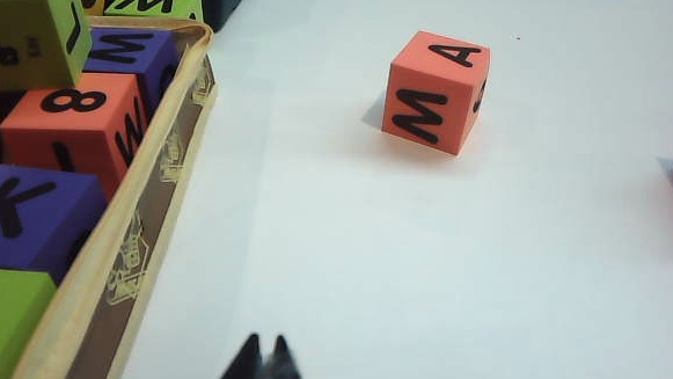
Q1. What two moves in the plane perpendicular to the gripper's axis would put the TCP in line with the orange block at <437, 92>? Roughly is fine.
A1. 8 cm to the right, then 4 cm down

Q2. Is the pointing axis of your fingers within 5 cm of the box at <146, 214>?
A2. no

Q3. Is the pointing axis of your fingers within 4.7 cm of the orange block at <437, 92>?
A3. no

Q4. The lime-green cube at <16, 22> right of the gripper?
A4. no

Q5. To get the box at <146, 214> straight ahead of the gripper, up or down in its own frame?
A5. down

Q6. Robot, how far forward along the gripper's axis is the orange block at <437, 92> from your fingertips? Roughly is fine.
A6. 22 cm

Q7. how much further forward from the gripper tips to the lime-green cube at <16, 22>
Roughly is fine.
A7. 18 cm

